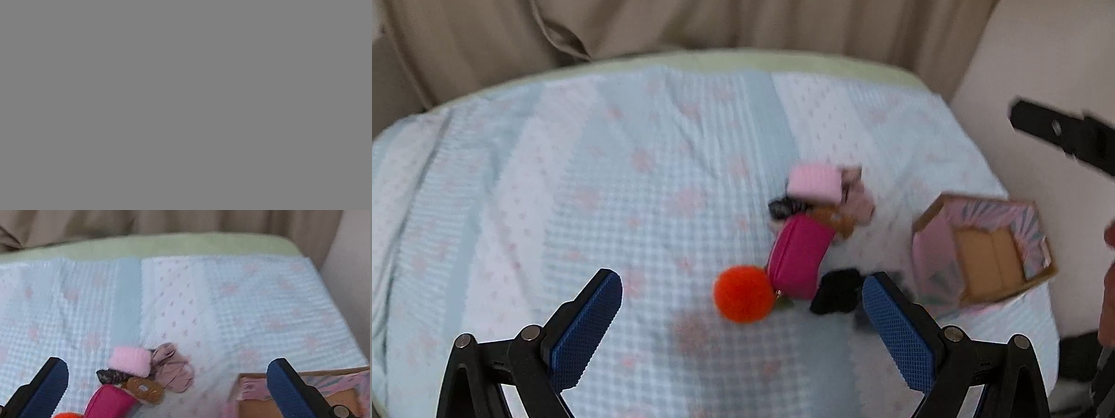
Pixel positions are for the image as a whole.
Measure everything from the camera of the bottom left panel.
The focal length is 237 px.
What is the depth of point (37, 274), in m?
0.581
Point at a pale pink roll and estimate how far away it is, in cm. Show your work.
Position in the image: (129, 359)
Edge pixels: (128, 374), (133, 347)
Size in pixels = sqrt((133 - 128)**2 + (374 - 347)**2) = 27 px
Physical size ~ 4.6 cm
Distance from the camera = focal length * physical size / size in pixels = 237 * 4.6 / 27 = 40.4 cm
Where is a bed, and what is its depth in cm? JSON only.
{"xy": [261, 300], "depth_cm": 49.9}
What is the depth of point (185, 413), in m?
0.349
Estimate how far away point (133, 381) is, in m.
0.364
